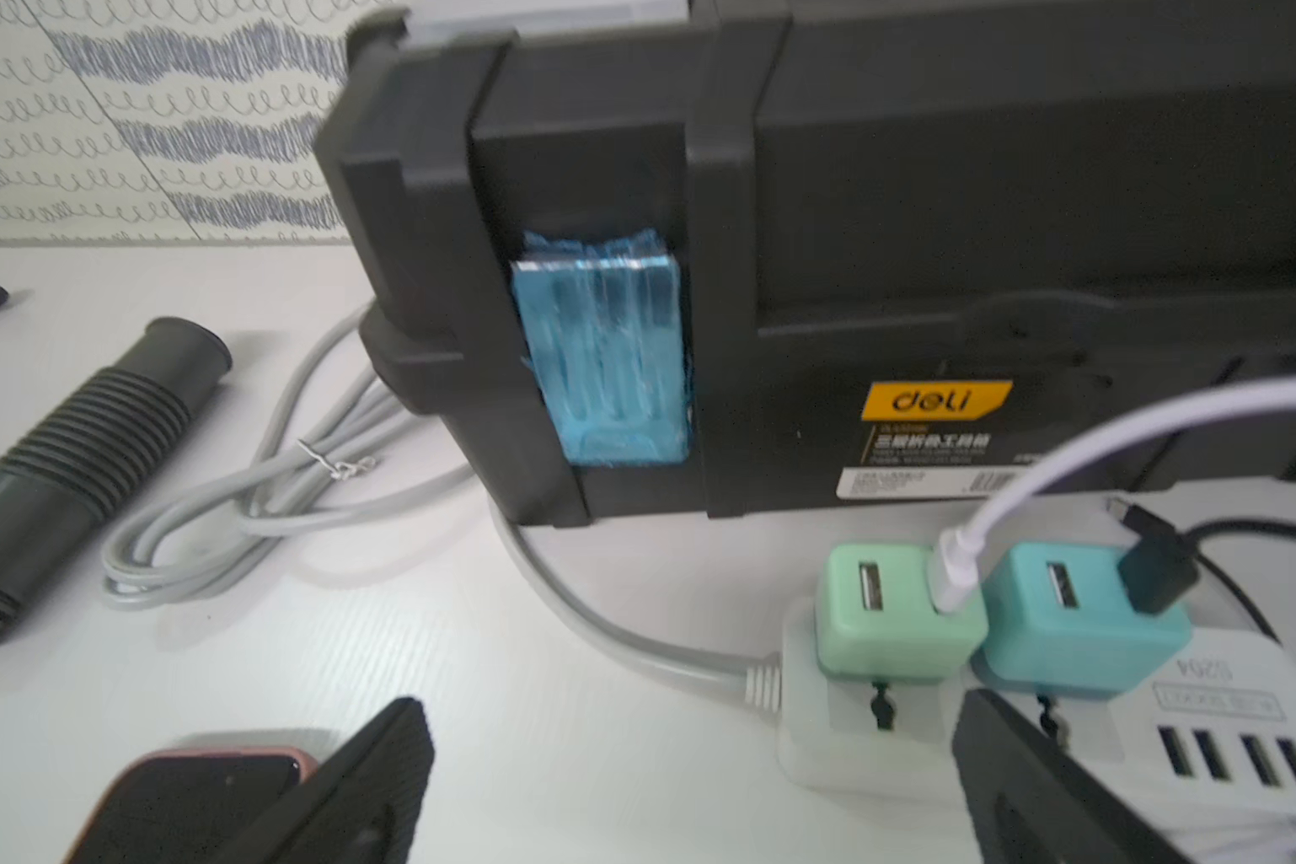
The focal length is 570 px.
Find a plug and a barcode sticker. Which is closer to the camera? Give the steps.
Plug: at (1074, 641), depth ≈ 14.6 cm
Barcode sticker: at (866, 483), depth ≈ 23.1 cm
Compare the depths: 14.6 < 23.1
Closer: plug
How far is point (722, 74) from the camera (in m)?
0.141
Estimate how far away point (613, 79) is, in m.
0.143
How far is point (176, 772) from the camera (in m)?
0.197
